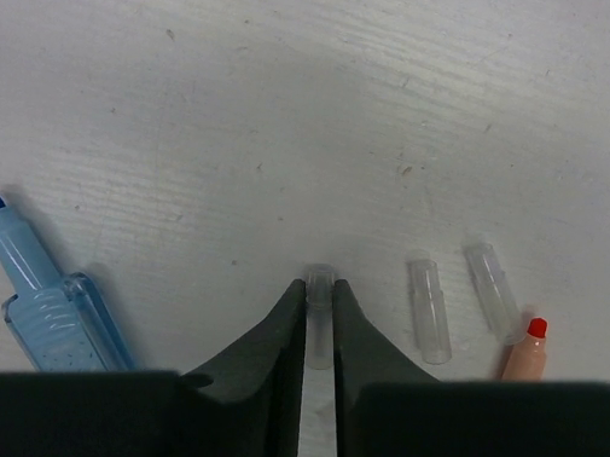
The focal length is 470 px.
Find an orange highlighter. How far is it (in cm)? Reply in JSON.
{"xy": [524, 366], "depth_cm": 15.5}
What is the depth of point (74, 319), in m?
0.139
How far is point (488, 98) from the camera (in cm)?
13.8
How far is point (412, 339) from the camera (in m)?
0.158
